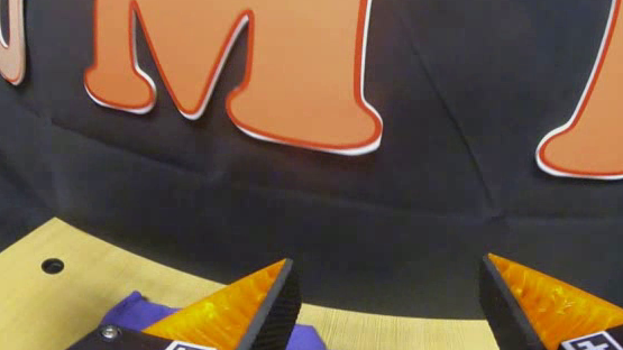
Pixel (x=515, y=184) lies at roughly 134 mm from the camera.
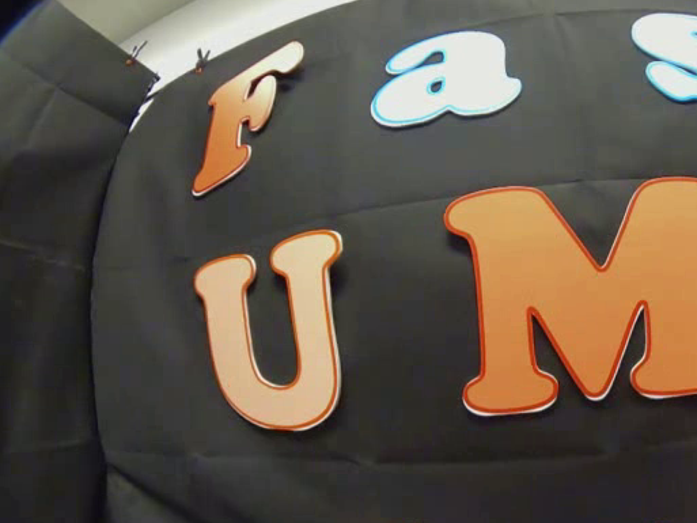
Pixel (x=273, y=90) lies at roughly 799 mm from the camera.
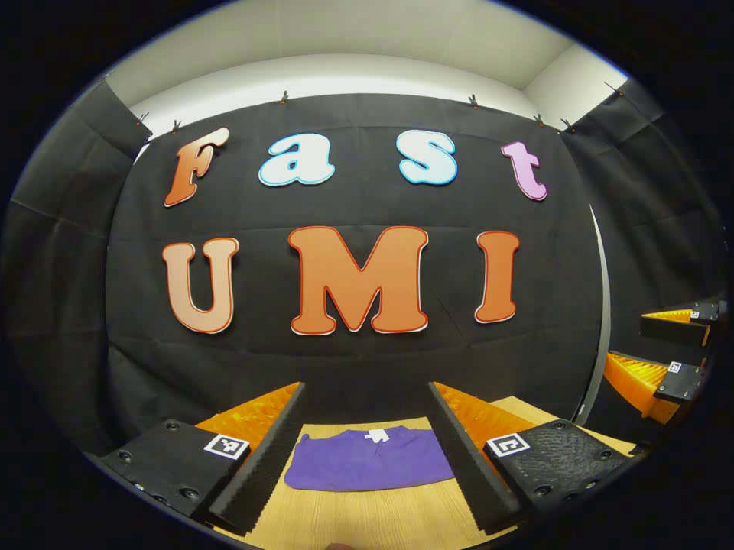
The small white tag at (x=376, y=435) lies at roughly 598 mm from the camera.
